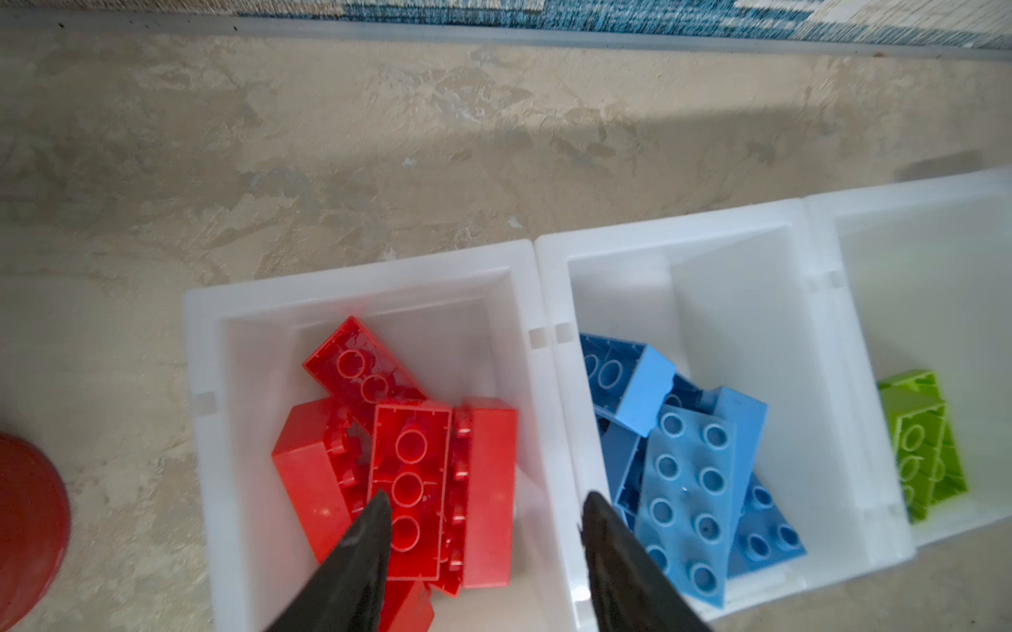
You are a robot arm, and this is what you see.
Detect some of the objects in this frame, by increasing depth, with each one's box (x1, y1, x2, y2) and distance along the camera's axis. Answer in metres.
red toy brick: [272, 398, 368, 562], 0.138 m
blue toy brick: [634, 406, 740, 608], 0.138 m
red toy brick: [461, 398, 518, 588], 0.139 m
blue toy brick: [580, 333, 676, 437], 0.142 m
red toy brick: [368, 401, 452, 580], 0.144 m
blue toy brick: [712, 387, 768, 508], 0.154 m
blue toy brick: [613, 437, 648, 517], 0.154 m
blue toy brick: [728, 474, 806, 579], 0.158 m
blue toy brick: [598, 418, 640, 503], 0.158 m
blue toy brick: [665, 374, 717, 414], 0.170 m
white plastic bin: [536, 200, 914, 619], 0.172 m
red toy brick: [303, 317, 426, 434], 0.173 m
white plastic bin: [186, 241, 592, 632], 0.201 m

